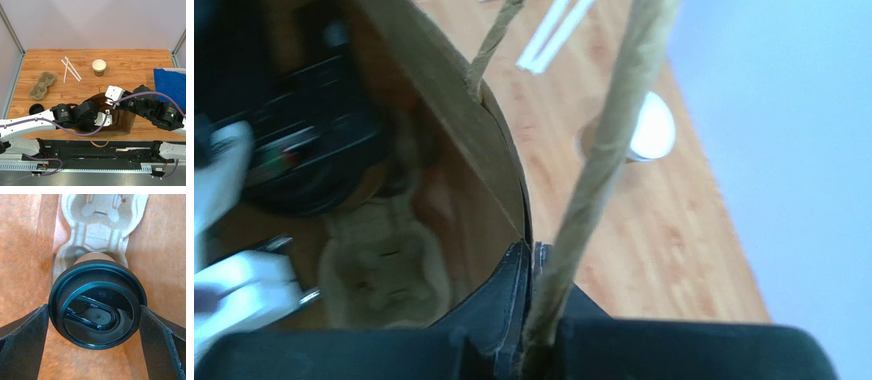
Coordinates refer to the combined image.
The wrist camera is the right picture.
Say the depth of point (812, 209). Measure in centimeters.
63cm.

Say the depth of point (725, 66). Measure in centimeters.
67cm.

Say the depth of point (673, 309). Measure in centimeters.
62cm.

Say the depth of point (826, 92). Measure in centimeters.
57cm.

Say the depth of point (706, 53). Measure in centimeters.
69cm.

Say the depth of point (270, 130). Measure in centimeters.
16cm.

